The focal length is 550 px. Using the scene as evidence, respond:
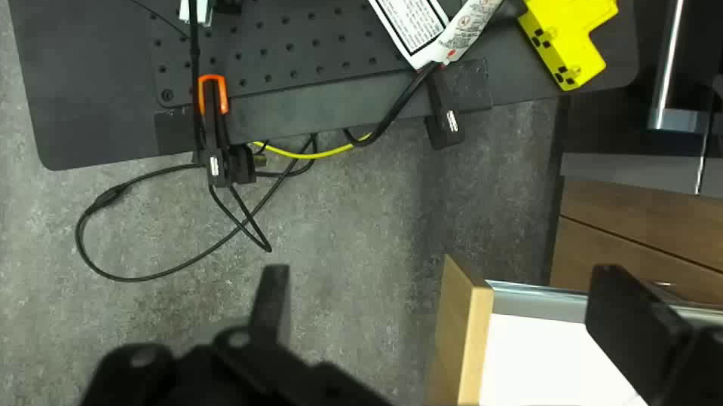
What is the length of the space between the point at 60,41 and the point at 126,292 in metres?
0.919

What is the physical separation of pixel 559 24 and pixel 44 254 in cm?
132.2

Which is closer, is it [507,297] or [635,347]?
[635,347]

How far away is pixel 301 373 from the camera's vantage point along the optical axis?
9.7cm

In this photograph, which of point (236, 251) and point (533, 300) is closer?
point (533, 300)

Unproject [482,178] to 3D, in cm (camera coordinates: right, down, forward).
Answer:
(27.4, -5.6, 127.8)

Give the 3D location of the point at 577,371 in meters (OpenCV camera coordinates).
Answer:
(0.188, 0.148, 0.495)

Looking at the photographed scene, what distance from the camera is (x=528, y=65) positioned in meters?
0.539

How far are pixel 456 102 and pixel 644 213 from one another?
465 millimetres

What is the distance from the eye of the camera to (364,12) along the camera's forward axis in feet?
1.746

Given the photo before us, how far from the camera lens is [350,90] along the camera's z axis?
549mm

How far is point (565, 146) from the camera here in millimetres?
1100

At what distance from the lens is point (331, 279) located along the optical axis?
4.309 feet

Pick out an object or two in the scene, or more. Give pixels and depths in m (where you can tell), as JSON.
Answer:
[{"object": "yellow plug block", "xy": [560, 25], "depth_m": 0.497}, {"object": "pulled-out drawer", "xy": [537, 367], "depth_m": 0.494}, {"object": "black cord", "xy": [142, 279]}, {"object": "gray floor", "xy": [32, 303], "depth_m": 1.363}, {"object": "black table", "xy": [85, 53], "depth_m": 0.558}]

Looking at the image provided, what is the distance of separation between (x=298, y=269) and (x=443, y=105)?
2.832 ft

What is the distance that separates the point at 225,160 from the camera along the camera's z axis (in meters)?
0.539

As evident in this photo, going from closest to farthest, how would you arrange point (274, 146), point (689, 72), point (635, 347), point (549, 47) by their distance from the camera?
point (635, 347) < point (549, 47) < point (689, 72) < point (274, 146)

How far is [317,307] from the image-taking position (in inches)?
52.09
